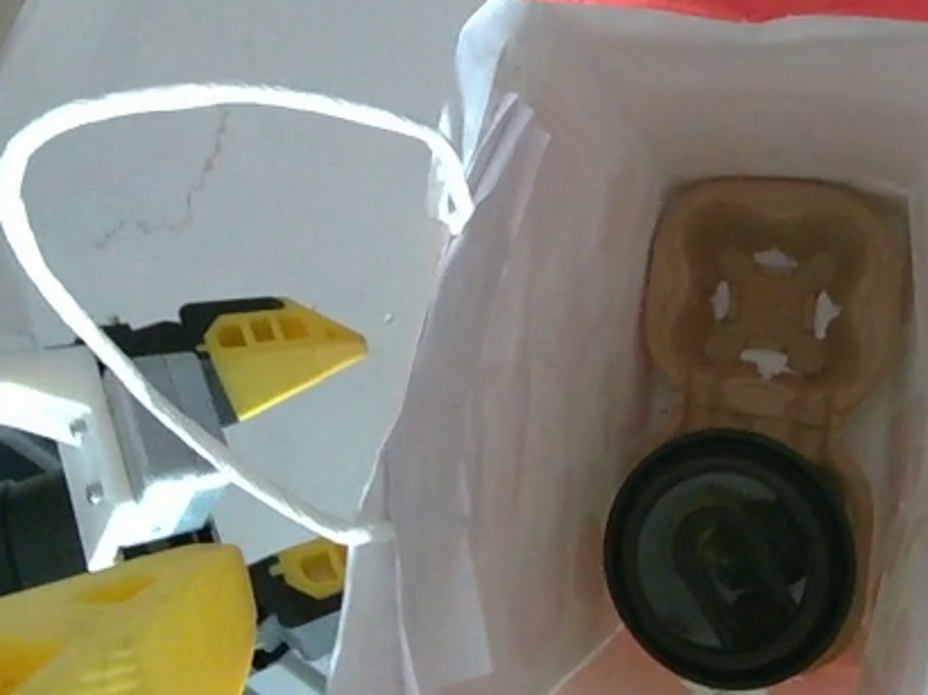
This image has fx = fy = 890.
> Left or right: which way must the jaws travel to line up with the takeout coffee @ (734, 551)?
Right.
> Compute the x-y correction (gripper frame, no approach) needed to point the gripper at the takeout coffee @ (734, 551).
0.05 m to the right, then 0.15 m down.
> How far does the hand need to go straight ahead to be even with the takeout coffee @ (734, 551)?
0.16 m.
